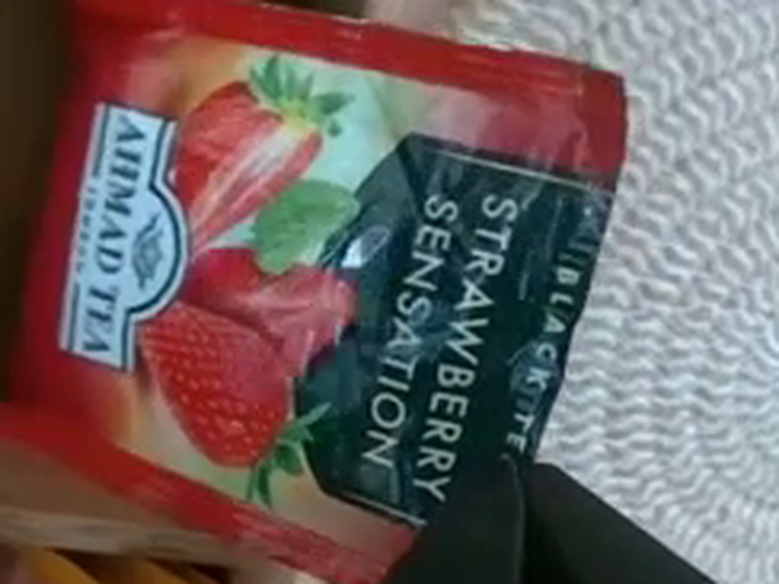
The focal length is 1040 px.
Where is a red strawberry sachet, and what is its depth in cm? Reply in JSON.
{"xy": [324, 221], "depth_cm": 11.8}
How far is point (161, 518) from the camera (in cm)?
13.1
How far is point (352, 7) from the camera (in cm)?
12.8
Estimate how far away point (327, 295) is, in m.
0.119
